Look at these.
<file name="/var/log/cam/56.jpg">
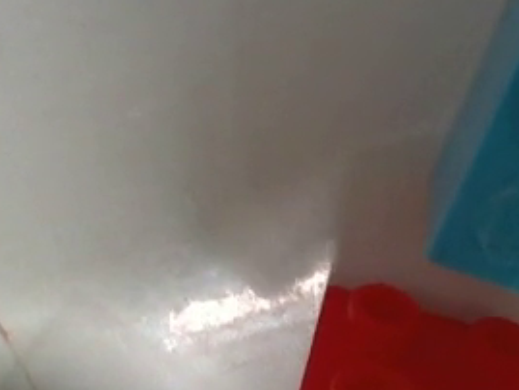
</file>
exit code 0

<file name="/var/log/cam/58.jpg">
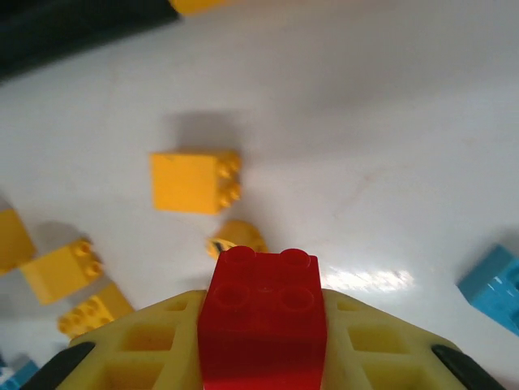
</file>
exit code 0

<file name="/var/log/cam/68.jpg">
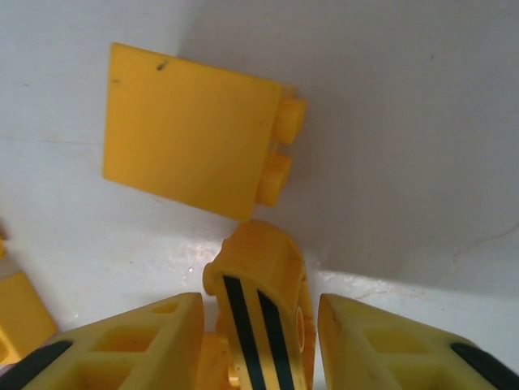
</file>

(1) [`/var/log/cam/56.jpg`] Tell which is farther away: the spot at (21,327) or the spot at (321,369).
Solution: The spot at (21,327).
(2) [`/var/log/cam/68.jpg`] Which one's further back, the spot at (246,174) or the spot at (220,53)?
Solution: The spot at (220,53).
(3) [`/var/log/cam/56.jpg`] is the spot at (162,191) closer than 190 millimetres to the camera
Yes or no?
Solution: Yes.
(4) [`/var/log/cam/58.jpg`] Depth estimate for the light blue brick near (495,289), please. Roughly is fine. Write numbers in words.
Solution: One hundred fifty-six millimetres.
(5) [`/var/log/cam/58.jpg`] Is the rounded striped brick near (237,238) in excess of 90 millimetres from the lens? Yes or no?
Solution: Yes.
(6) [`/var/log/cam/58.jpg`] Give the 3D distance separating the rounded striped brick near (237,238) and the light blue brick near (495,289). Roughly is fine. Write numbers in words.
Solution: One hundred thirty-three millimetres.
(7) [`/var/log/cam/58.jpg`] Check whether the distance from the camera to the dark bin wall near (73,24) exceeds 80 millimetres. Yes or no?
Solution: Yes.
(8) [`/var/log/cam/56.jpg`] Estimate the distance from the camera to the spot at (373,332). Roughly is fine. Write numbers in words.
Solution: Ninety-two millimetres.
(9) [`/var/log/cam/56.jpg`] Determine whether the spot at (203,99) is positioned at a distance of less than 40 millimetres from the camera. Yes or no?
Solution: No.
